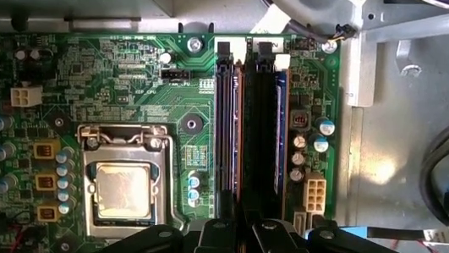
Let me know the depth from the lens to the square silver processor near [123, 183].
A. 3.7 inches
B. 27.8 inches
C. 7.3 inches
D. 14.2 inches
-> C.
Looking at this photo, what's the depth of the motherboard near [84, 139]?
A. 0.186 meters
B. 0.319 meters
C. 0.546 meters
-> A.
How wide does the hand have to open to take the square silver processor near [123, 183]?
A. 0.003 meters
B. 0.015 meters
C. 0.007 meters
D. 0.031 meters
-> D.
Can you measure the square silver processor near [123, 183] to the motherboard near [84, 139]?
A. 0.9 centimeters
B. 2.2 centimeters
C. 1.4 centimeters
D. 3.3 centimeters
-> D.
